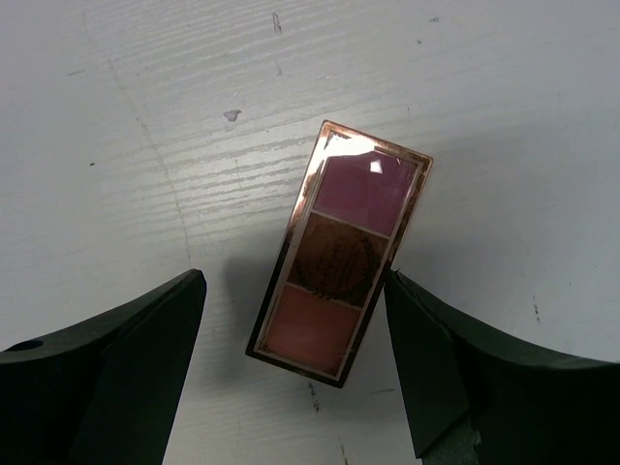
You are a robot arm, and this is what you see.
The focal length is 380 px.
Operator: Estimate depth: the spot at (97, 246). Give it in millimeters. Number only.
Robot: 170
Operator: How far off is the mauve three-pan palette at (341, 253) from whoever took this picture? Give it in millimeters. Number only.
Robot: 159
Operator: Give me the range from the camera to the spot at (13, 119). Give it in millimeters. Number only.
Robot: 164
Operator: distance from camera to the spot at (16, 298)? Give it in millimeters. Number only.
Robot: 175
Operator: Say the depth of the spot at (166, 32). Give it in millimeters. Number only.
Robot: 156
